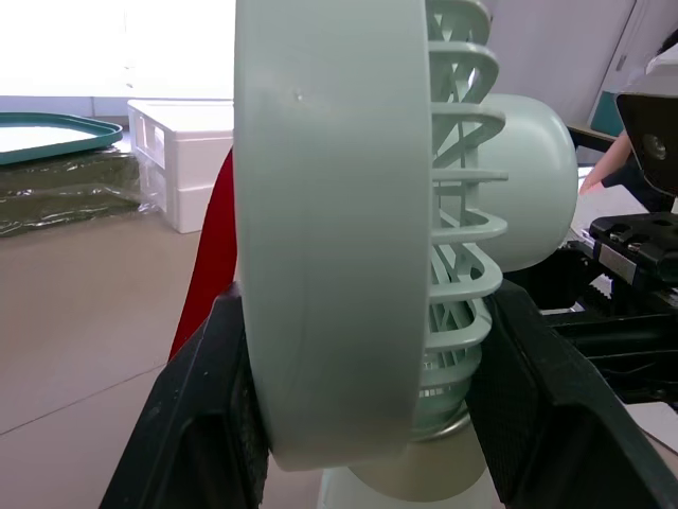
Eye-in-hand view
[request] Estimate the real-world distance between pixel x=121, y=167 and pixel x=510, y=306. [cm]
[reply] 44.8 centimeters.
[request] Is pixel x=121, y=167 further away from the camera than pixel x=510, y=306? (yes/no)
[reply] Yes.
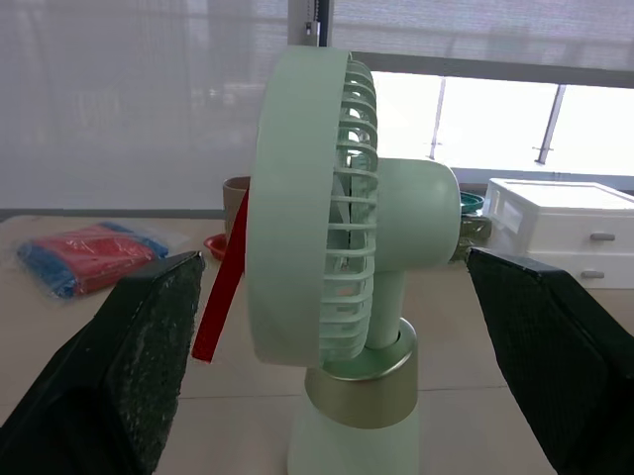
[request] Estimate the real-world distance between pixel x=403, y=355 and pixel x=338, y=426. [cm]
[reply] 5.0 centimeters.
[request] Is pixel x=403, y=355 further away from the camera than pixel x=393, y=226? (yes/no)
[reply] Yes.
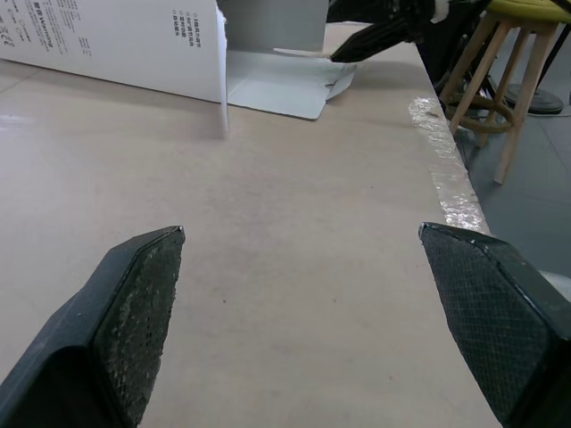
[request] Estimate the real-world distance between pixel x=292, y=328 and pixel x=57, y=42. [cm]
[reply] 32.1 centimeters.
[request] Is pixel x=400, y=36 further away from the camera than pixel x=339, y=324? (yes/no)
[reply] Yes.
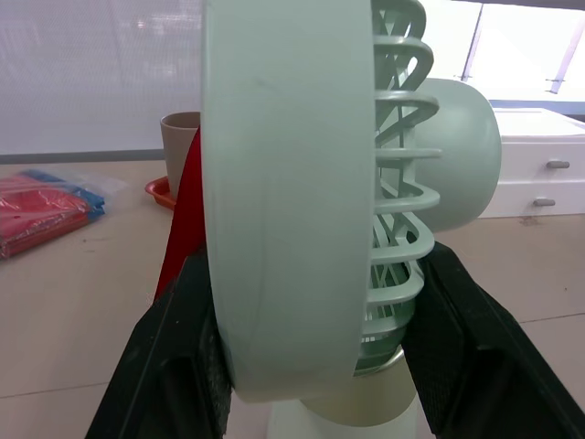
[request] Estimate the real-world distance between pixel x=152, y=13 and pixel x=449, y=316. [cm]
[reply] 62.9 centimeters.
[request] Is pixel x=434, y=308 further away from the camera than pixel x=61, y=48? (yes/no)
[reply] No.
